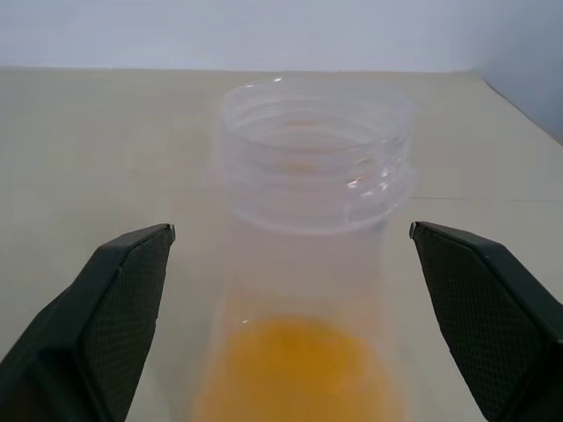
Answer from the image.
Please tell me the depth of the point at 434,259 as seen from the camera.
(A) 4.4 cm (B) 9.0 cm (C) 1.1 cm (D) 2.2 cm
B
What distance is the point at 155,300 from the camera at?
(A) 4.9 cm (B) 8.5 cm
B
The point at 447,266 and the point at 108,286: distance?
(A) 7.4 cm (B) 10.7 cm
A
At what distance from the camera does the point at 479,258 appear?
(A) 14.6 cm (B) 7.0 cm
B
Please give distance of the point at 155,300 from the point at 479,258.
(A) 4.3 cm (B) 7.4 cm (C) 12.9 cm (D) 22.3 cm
B
